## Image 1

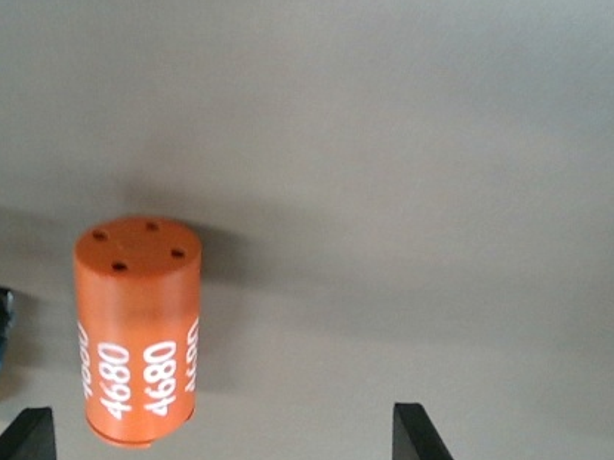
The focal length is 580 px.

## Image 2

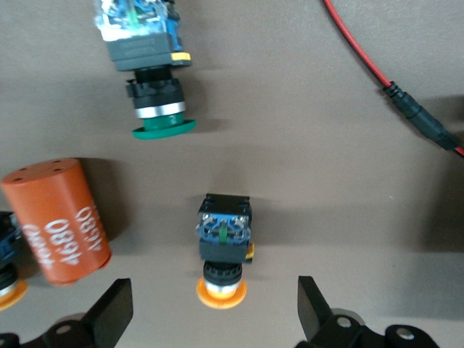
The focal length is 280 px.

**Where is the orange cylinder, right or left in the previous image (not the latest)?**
left

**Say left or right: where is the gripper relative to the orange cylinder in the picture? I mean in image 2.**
right

